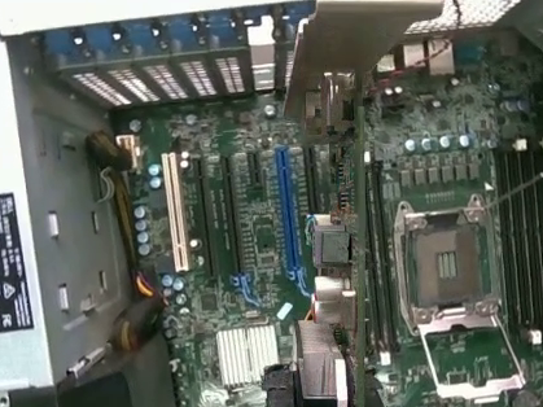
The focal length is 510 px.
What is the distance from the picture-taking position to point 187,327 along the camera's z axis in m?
0.383

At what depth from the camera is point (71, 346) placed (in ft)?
0.874

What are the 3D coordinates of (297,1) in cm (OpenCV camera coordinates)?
(1.2, -9.2, 23.9)

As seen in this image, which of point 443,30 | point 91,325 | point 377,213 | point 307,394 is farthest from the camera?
point 377,213

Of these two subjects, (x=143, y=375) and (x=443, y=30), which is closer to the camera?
(x=143, y=375)

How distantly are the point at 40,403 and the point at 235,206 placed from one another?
0.626ft

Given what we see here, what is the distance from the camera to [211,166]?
1.267ft

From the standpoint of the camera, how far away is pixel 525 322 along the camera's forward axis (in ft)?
1.237

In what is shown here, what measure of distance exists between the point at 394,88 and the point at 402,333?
184mm

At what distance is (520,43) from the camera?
15.06 inches

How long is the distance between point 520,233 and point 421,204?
3.13 inches

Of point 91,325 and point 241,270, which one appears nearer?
point 91,325

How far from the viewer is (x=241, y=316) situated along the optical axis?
0.383 metres

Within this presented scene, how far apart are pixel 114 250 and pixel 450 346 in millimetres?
260

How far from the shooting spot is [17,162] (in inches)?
9.58

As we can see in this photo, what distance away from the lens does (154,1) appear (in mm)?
237

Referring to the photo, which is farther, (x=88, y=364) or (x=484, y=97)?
(x=484, y=97)

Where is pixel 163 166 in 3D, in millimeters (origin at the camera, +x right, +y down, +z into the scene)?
(-77, -26, 373)

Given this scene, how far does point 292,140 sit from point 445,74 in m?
0.126

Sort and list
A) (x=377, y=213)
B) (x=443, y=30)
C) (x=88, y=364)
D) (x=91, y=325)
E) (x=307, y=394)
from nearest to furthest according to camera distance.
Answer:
1. (x=307, y=394)
2. (x=88, y=364)
3. (x=91, y=325)
4. (x=443, y=30)
5. (x=377, y=213)

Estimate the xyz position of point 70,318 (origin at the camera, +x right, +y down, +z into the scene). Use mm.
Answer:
(-107, 62, 273)

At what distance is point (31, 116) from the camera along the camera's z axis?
260mm

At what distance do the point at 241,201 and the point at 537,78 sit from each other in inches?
9.59
